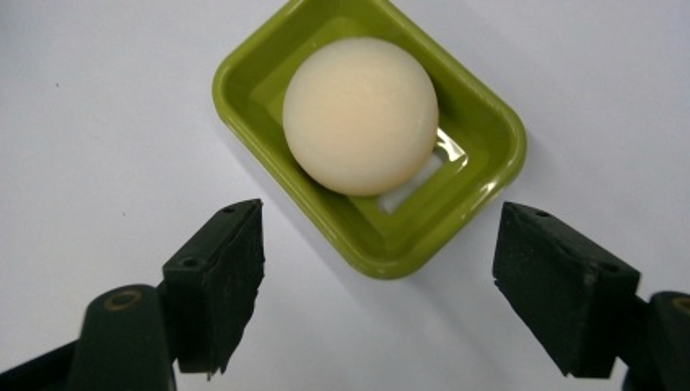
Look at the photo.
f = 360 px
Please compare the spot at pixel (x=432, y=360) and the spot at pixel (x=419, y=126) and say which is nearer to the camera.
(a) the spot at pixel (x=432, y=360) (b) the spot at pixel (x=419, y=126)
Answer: b
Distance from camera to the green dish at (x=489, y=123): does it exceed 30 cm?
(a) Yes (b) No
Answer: b
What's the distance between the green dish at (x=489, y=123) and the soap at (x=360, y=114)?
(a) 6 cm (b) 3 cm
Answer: a
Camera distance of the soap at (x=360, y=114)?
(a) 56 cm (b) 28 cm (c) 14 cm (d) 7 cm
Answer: c
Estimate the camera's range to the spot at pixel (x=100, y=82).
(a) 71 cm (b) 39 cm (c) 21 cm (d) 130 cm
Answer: c
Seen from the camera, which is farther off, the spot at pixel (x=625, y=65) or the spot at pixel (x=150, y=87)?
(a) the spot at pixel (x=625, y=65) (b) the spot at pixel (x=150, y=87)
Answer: b
